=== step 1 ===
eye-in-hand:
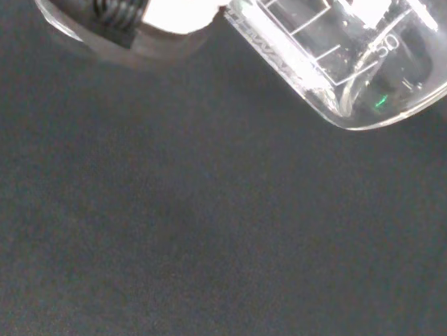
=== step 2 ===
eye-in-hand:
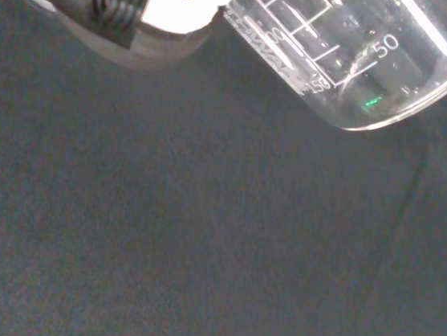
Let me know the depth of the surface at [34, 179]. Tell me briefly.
Roughly 0.233 m from the viewpoint.
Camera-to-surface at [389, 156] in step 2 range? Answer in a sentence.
The depth is 0.334 m.
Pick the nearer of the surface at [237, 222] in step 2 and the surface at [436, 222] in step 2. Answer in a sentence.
The surface at [237, 222] in step 2 sits closer.
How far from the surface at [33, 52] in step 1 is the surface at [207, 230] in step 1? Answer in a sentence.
I'd say 0.120 m.
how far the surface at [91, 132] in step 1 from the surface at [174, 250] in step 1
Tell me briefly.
Looks like 0.071 m.
